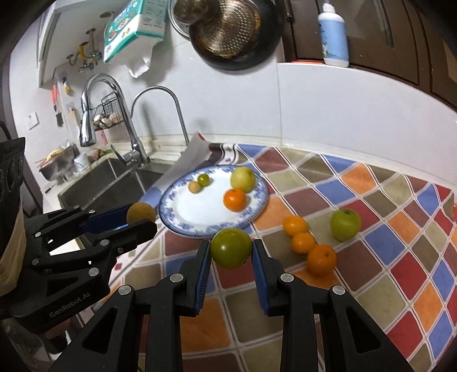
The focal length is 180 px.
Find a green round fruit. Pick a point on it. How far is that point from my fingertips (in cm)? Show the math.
Where the fingertips would meet: at (232, 245), depth ≈ 12.9 cm
Green round fruit: at (232, 244), depth ≈ 10.9 cm
Ahead = object depth - fingertip depth = 10.9 - 12.9 = -2.0 cm
Right of the fingertips ≈ 0.0 cm
Down from the fingertips ≈ -0.6 cm
Distance = √(ahead² + right² + down²) = √((-2.0)² + 0.0² + (-0.6)²) = 2.1 cm
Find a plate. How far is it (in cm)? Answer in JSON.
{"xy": [191, 215], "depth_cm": 32.3}
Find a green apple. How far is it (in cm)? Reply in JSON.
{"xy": [345, 222], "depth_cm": 20.8}
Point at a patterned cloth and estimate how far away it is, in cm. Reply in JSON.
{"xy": [230, 340], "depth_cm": 15.1}
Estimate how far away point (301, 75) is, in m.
0.284
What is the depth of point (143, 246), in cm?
27.7
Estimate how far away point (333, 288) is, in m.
0.065
